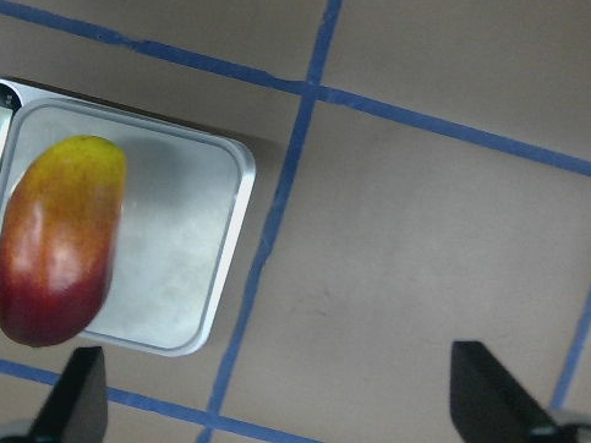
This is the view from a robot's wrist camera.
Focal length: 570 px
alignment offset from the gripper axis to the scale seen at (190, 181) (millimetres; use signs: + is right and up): -38, 18
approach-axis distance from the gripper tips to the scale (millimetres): 192
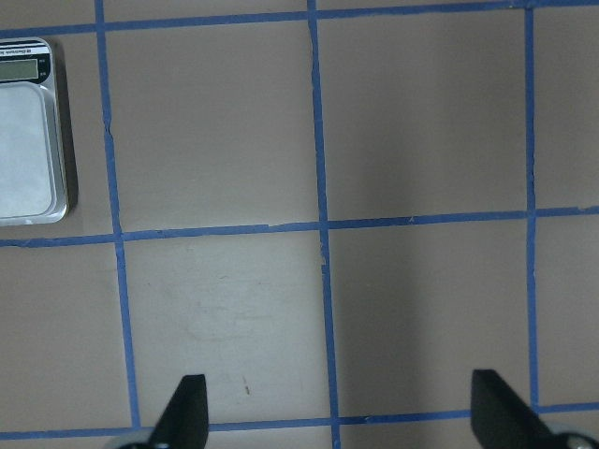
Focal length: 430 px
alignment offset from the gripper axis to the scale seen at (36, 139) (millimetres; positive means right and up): -299, 115
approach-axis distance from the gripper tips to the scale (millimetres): 315
